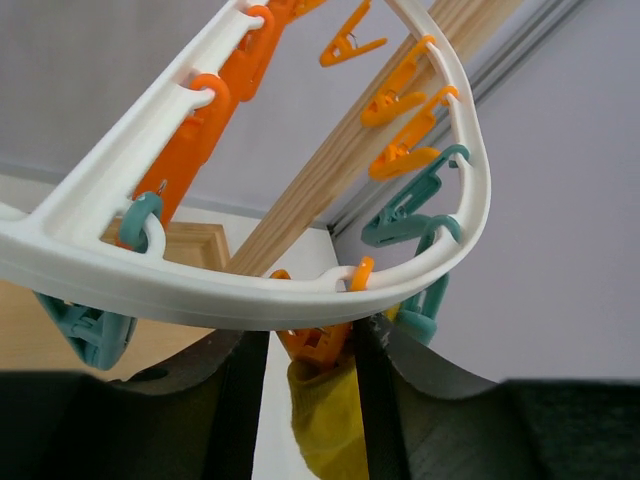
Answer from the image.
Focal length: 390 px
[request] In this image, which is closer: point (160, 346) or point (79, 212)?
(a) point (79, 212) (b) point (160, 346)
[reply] a
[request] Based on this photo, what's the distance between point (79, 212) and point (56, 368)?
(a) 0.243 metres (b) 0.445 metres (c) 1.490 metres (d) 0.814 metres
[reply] b
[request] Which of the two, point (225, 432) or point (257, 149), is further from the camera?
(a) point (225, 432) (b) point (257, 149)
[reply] b
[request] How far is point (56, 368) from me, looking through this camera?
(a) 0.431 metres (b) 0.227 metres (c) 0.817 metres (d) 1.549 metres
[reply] a
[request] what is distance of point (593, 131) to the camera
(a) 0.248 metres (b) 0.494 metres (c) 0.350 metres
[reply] b
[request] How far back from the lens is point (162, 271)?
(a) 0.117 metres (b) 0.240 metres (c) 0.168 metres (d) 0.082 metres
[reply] d
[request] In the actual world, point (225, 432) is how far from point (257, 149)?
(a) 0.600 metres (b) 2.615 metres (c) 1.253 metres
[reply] a
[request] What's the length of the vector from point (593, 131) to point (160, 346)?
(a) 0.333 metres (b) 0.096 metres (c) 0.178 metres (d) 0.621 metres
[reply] d
